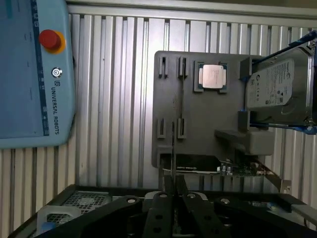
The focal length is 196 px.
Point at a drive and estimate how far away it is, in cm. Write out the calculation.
Pixel: (278, 89)
Edges: (278, 55), (282, 124)
Span in the image = sqrt((282 - 278)^2 + (124 - 55)^2) = 69 px
Physical span: about 9.7 cm
Distance = focal length * physical span / span in the image = 196 * 9.7 / 69 = 27.6 cm
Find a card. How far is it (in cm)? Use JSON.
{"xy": [198, 165], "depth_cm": 29.7}
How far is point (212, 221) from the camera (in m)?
0.080
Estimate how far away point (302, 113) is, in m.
0.231
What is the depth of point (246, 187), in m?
0.379
